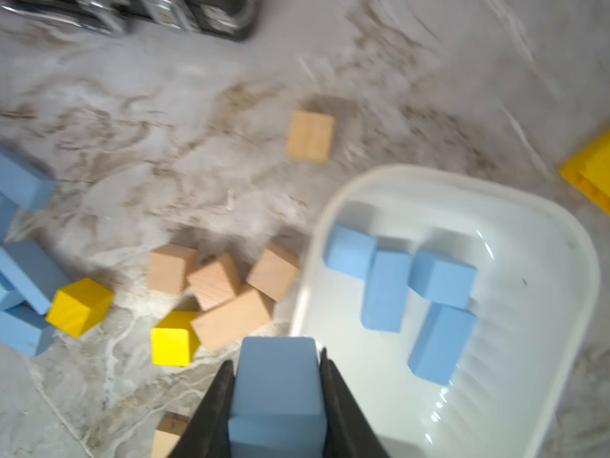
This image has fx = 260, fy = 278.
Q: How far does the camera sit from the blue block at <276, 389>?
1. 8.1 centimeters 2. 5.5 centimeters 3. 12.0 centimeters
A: 1. 8.1 centimeters
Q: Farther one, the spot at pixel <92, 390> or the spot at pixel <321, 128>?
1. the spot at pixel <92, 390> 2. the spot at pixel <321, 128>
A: 1. the spot at pixel <92, 390>
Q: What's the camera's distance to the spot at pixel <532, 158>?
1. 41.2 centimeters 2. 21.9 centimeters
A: 2. 21.9 centimeters
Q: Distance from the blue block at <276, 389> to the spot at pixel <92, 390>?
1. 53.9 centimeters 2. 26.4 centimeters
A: 2. 26.4 centimeters
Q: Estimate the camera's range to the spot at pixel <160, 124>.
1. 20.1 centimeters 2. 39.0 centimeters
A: 1. 20.1 centimeters
